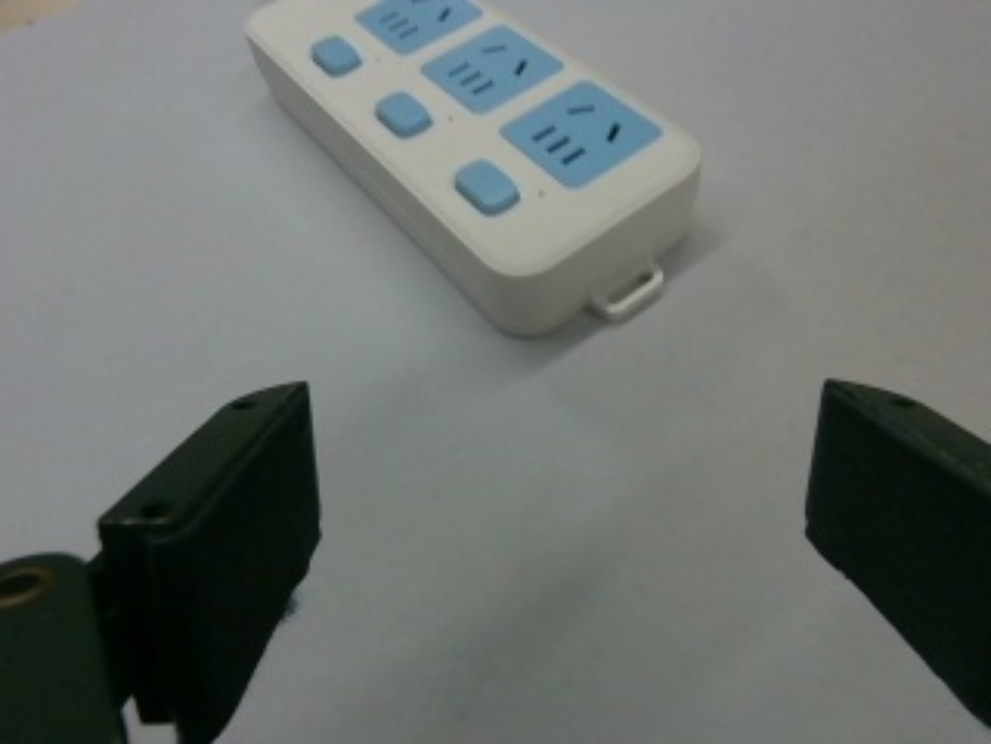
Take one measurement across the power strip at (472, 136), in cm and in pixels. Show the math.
Actual size ≈ 7.4 cm
Opposite edges: (393, 216), (560, 49)
Apparent size = √((560 - 393)² + (216 - 49)²) = 236 px
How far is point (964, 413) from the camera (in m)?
0.17
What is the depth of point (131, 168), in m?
0.25
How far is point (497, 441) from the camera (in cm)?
17.6
